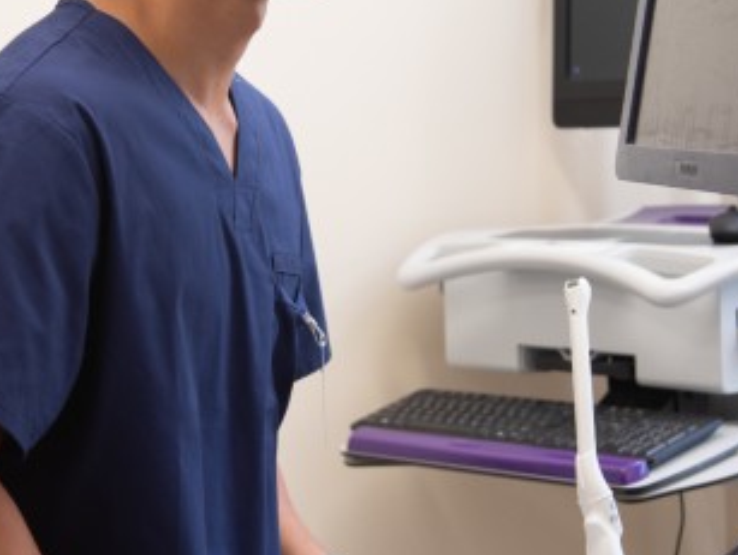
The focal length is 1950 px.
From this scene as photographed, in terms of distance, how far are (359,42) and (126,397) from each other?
4.79ft

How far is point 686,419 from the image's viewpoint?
2.22m

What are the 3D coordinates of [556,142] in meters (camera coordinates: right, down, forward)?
(0.28, -0.20, 2.97)

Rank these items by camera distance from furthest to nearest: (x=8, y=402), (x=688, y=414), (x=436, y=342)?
(x=436, y=342) > (x=688, y=414) > (x=8, y=402)

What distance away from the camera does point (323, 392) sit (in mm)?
2667

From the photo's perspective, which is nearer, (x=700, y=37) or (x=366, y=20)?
(x=700, y=37)

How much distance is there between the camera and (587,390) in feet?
4.50

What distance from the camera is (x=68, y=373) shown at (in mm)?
1247

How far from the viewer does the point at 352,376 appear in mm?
2710

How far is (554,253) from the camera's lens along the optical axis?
2.32 m

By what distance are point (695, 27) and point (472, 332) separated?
49.4 inches

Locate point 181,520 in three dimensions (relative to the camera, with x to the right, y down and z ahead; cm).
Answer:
(-13, 16, 132)

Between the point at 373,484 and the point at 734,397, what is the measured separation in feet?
1.89

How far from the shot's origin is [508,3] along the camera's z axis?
2898 mm

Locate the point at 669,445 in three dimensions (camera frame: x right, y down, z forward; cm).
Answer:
(32, 18, 210)

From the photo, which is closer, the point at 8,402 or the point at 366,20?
the point at 8,402

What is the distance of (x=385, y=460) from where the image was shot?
7.65 ft

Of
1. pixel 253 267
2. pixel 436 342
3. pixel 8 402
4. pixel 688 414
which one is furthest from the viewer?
pixel 436 342

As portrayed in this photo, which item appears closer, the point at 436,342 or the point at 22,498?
the point at 22,498

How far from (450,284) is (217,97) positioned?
107 centimetres

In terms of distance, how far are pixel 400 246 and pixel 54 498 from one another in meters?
1.50

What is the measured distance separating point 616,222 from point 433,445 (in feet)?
1.76

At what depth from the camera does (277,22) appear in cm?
257
